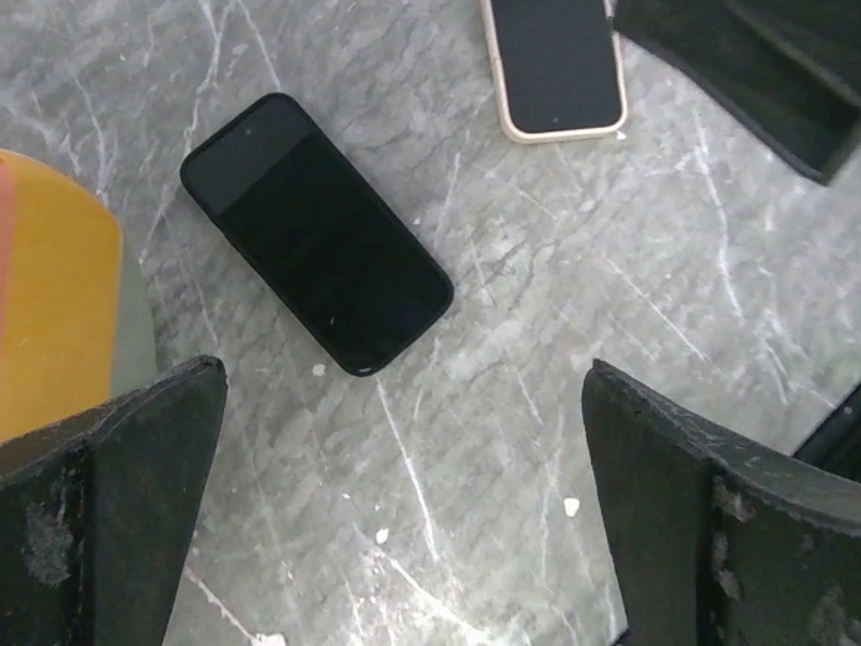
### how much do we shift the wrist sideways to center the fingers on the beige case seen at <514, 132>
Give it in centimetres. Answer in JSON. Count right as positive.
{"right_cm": 5.3}

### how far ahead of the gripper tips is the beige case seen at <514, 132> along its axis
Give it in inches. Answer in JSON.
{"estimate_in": 8.6}

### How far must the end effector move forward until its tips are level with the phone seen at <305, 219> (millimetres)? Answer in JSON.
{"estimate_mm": 165}

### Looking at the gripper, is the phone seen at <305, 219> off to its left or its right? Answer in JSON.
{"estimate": "left"}

